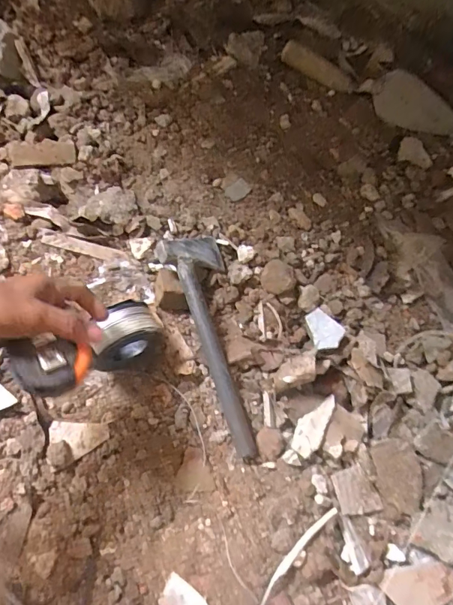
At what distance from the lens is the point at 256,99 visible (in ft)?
2.311

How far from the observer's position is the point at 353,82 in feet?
2.348

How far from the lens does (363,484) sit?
48.6 cm

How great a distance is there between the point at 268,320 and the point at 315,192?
0.706 ft

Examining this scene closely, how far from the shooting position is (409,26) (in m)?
0.769

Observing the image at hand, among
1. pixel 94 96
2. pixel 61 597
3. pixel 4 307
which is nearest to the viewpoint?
pixel 4 307

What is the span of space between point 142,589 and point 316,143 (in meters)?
0.640

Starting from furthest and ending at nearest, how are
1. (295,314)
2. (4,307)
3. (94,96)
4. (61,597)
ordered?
1. (94,96)
2. (295,314)
3. (61,597)
4. (4,307)

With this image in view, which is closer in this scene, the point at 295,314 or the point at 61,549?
the point at 61,549

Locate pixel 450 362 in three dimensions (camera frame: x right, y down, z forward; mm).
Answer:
(302, 81, 572)

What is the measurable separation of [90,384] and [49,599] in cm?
21.4

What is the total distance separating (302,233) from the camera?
0.607 m

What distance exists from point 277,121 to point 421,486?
1.855ft

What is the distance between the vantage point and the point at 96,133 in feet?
2.142

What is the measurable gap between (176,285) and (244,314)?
0.099m

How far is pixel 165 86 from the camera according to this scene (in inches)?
27.38

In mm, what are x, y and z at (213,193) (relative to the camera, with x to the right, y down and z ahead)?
(-19, -161, 626)

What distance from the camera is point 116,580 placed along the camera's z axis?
433 millimetres

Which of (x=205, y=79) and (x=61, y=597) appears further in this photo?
(x=205, y=79)

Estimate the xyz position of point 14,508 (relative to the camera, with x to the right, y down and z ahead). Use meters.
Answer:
(-0.222, 0.216, 0.445)

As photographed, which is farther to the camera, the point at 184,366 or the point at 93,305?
the point at 184,366

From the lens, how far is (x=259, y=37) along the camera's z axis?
0.750 m

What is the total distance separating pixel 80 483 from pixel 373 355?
0.379m
